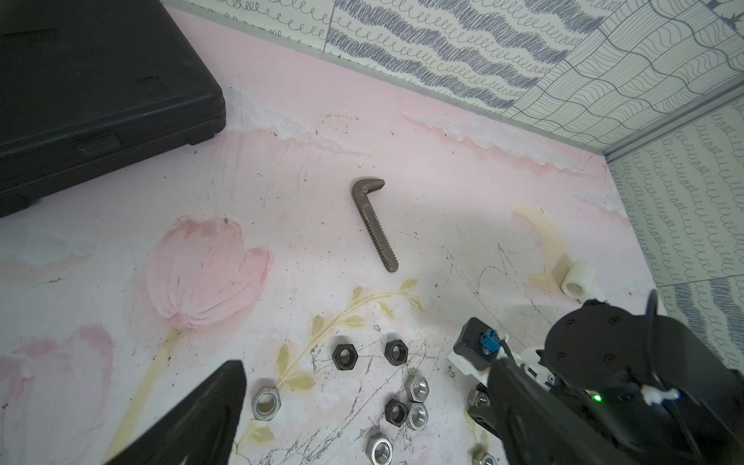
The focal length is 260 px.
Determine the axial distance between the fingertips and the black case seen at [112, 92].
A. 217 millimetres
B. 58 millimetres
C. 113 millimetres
A
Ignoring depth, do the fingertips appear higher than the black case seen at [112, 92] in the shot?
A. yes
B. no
B
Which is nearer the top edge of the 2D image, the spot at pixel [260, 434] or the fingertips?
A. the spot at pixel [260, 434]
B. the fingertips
B
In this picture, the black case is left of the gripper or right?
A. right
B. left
B
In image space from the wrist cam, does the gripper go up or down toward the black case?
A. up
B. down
A
